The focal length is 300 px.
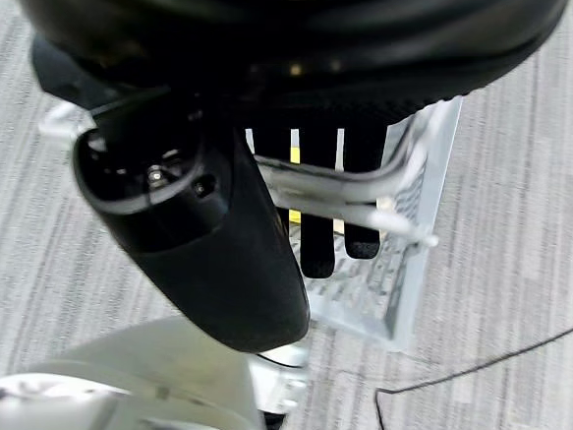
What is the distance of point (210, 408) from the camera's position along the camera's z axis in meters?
0.17

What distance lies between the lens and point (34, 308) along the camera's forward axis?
58.7 centimetres

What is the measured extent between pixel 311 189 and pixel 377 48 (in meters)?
0.06

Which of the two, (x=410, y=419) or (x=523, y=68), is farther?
(x=523, y=68)

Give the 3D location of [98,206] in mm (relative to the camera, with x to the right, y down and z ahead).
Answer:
(-31, -1, 49)

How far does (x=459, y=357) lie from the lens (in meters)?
0.57

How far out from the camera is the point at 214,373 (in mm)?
195

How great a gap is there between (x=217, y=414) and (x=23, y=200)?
69.6 cm

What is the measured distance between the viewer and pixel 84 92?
0.05 m

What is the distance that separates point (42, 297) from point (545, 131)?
1.14 meters

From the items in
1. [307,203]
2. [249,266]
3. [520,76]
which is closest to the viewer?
[249,266]

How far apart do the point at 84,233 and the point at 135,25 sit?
698 millimetres

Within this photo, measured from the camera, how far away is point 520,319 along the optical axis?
1.919 ft

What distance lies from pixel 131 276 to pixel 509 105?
913mm

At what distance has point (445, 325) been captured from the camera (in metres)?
0.58

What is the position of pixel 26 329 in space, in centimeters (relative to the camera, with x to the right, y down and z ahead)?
(-50.9, 22.3, 58.0)

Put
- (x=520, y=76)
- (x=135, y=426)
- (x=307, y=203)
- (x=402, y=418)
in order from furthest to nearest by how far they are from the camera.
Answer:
(x=520, y=76)
(x=402, y=418)
(x=135, y=426)
(x=307, y=203)

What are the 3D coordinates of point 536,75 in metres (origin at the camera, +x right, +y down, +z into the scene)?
(0.596, -0.333, 0.686)

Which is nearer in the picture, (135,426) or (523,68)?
(135,426)

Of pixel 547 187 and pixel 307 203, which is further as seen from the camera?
pixel 547 187

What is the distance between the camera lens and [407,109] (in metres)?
0.06

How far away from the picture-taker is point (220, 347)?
216 millimetres

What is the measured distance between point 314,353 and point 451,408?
29.0 cm
